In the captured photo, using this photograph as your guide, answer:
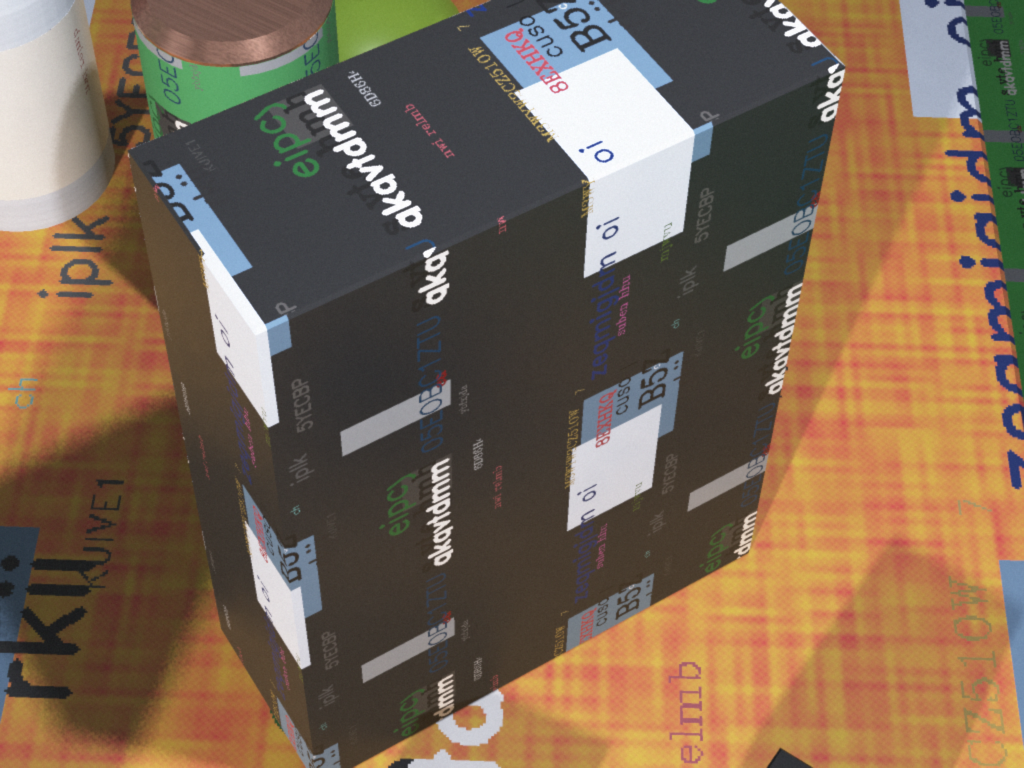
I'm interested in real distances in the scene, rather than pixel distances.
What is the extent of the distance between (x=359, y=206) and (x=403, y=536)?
96 mm

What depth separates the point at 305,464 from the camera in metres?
0.428

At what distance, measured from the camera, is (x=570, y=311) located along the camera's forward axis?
1.451 ft

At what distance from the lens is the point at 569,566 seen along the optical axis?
530 millimetres

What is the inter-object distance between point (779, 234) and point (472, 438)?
85mm

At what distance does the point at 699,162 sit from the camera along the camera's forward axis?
0.429m

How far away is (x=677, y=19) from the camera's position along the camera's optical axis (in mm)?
440

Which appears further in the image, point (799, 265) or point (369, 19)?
point (369, 19)

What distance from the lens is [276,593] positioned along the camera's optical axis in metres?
0.477

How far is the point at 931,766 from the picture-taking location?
0.547 metres

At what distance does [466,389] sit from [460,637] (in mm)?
104

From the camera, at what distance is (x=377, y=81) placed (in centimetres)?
42.7

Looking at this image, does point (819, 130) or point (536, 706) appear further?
point (536, 706)

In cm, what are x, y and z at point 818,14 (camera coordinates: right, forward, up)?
(10.8, 72.3, 13.1)

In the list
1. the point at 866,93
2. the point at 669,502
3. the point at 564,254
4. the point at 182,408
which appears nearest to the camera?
the point at 564,254

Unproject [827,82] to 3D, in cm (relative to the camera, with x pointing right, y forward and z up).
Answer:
(6.7, 43.4, 6.4)

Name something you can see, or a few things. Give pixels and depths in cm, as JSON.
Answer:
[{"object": "box", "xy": [483, 339], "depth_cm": 43.1}]

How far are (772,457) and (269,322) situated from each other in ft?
0.833
